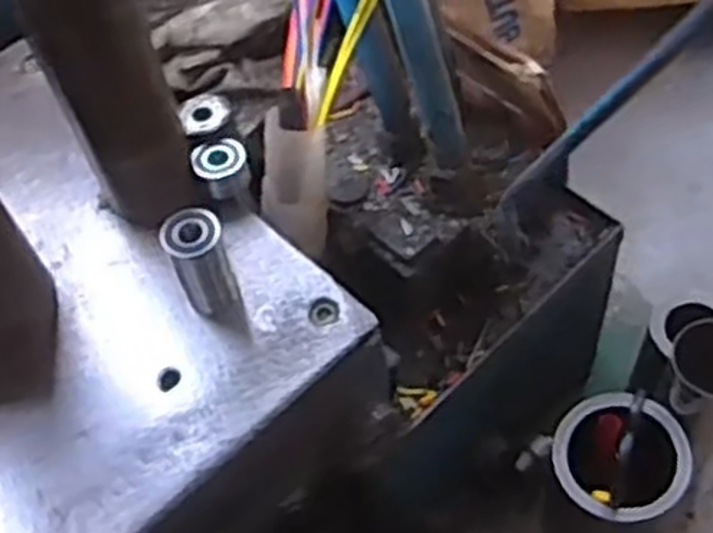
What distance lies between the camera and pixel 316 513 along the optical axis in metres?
0.871

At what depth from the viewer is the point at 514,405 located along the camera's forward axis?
0.953 metres

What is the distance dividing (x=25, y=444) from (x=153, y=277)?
134mm

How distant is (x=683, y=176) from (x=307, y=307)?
734 millimetres

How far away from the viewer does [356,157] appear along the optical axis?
81.2 centimetres

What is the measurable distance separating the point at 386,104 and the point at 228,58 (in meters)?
0.162

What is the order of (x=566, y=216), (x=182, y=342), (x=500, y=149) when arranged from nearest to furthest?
1. (x=182, y=342)
2. (x=500, y=149)
3. (x=566, y=216)

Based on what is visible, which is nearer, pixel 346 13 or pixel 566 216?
pixel 346 13

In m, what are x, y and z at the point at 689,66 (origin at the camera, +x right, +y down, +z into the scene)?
(0.429, -0.256, 1.281)

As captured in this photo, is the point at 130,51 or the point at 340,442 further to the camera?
the point at 340,442

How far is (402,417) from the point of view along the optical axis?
30.82 inches

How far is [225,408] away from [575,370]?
1.696 feet

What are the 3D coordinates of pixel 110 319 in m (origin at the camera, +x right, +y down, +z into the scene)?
(-0.157, 0.035, 0.648)

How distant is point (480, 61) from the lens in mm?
789

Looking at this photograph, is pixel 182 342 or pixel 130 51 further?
pixel 182 342

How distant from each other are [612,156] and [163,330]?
77.9 cm

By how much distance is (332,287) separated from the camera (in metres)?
0.640

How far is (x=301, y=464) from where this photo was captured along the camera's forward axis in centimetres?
67.0

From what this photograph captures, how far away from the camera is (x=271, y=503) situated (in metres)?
0.673

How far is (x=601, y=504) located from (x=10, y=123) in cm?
55.2

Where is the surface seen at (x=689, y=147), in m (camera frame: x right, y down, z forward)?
(0.415, -0.148, 1.231)

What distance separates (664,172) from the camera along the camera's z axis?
3.983 ft

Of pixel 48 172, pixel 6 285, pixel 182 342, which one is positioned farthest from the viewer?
pixel 48 172
